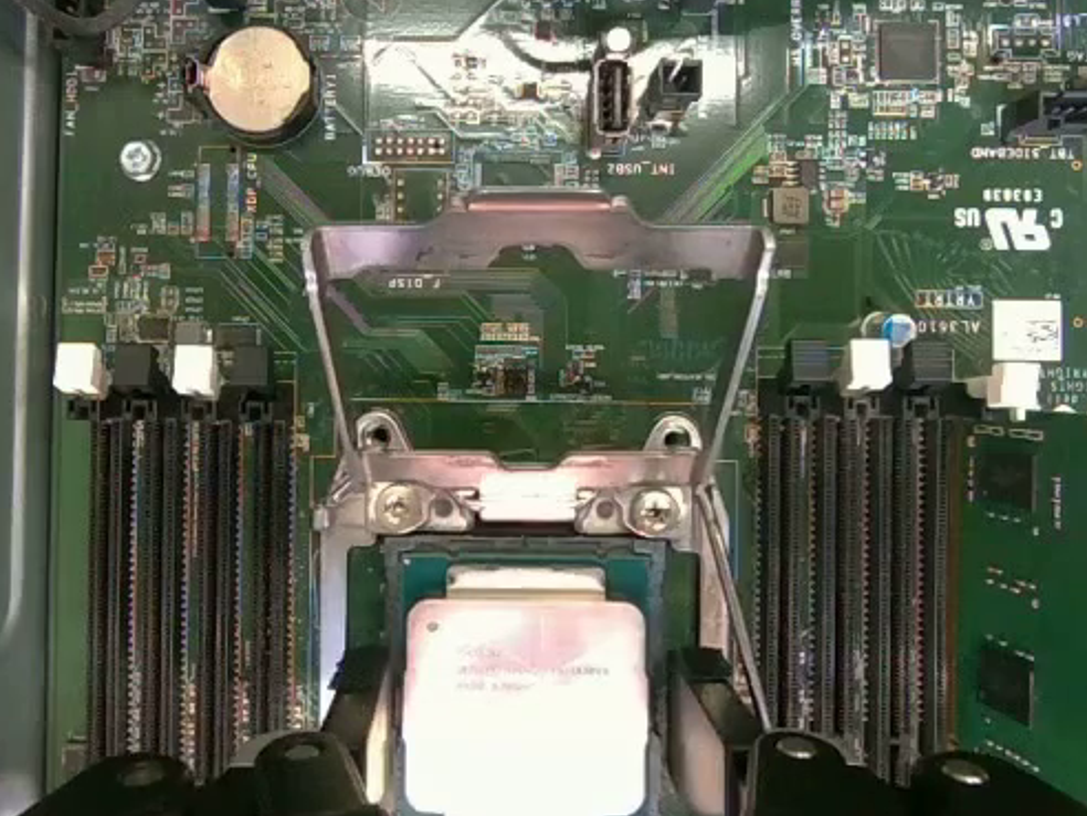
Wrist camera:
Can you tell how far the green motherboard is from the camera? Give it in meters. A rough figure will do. 0.16 m
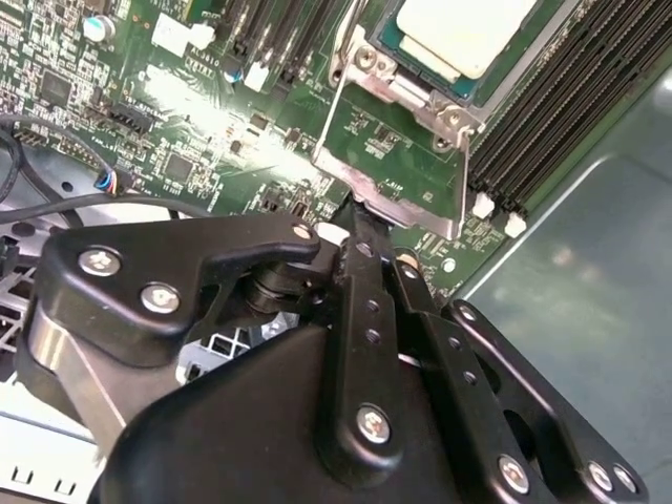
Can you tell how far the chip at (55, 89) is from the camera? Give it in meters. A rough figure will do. 0.18 m
